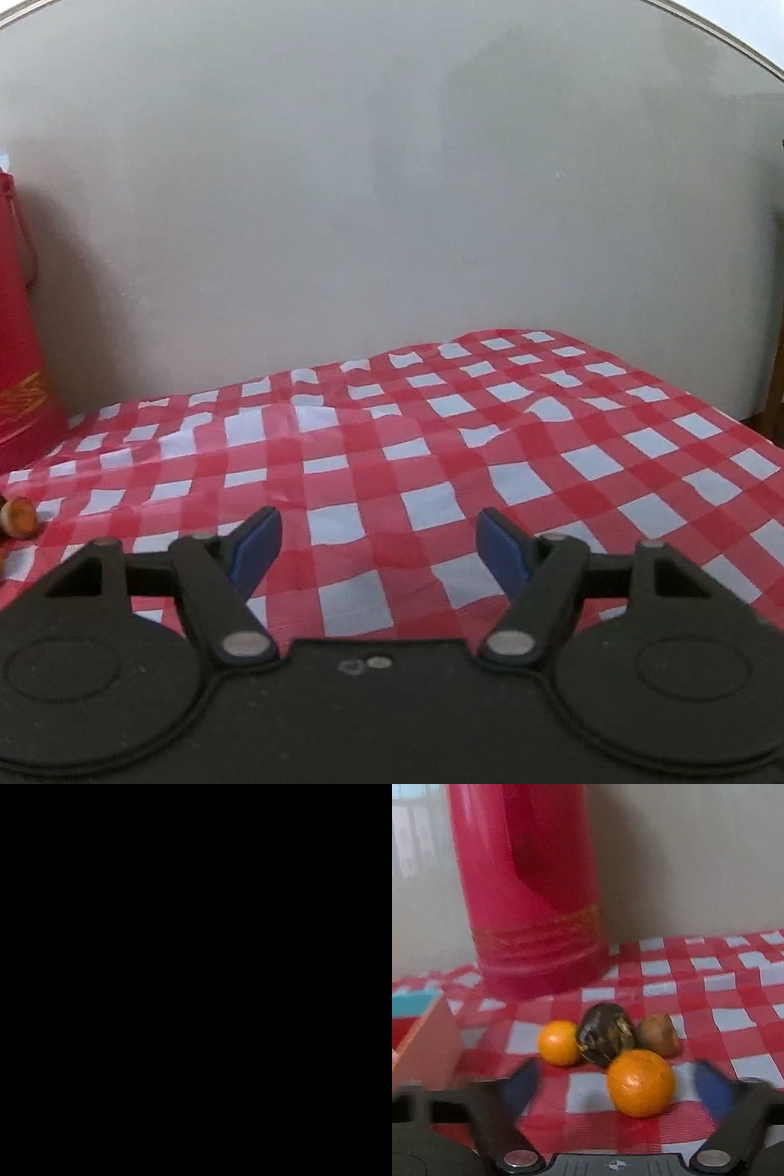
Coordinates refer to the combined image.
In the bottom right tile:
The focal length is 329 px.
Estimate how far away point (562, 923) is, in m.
0.30
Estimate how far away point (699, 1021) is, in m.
0.26
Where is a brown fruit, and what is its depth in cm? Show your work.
Position in the image: (657, 1035)
Edges: (639, 1044), (676, 1031)
Span in pixels = √((676 - 639)² + (1044 - 1031)²) = 39 px
Physical span ≈ 2.7 cm
Depth = focal length · physical span / span in pixels = 329 · 2.7 / 39 = 22.8 cm
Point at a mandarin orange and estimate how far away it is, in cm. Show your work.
Position in the image: (640, 1083)
Edges: (606, 1085), (676, 1082)
Span in pixels = √((676 - 606)² + (1085 - 1082)²) = 70 px
Physical span ≈ 3.8 cm
Depth = focal length · physical span / span in pixels = 329 · 3.8 / 70 = 17.9 cm
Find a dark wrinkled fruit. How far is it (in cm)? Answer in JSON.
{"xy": [605, 1040], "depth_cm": 20.6}
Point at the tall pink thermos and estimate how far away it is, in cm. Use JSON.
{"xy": [525, 857], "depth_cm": 24.9}
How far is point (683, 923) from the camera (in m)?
0.44
